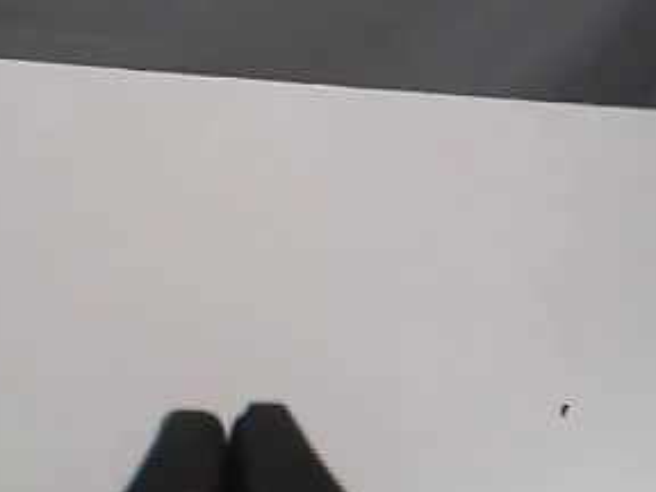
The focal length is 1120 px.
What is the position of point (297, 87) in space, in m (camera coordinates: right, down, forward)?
(-0.019, -0.099, 0.700)

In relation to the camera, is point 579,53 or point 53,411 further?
point 579,53

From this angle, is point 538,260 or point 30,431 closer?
point 30,431

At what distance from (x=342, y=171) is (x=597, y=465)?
8.80 inches

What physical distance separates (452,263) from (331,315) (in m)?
0.082

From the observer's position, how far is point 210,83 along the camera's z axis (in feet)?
2.254

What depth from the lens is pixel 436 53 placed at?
4.459 ft

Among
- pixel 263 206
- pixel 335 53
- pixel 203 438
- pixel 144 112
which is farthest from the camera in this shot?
pixel 335 53

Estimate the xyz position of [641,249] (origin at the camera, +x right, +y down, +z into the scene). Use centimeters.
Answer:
(16.7, 0.2, 62.6)

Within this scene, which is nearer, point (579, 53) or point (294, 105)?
point (294, 105)

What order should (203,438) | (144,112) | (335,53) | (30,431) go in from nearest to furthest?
1. (203,438)
2. (30,431)
3. (144,112)
4. (335,53)

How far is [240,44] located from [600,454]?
89.1 cm

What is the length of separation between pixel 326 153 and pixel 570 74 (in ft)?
2.746

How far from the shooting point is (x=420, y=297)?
0.562 meters

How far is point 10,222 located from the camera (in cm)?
55.1

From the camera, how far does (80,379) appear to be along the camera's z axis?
48.0 centimetres

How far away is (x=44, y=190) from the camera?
57.5cm

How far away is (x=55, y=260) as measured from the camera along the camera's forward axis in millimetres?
535

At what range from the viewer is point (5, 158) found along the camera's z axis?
59.1 cm

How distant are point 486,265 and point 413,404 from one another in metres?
0.115

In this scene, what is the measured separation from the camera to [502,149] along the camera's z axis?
68.4 centimetres

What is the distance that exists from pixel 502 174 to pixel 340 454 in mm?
250

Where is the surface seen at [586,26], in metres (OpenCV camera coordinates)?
(0.305, -0.262, 1.374)
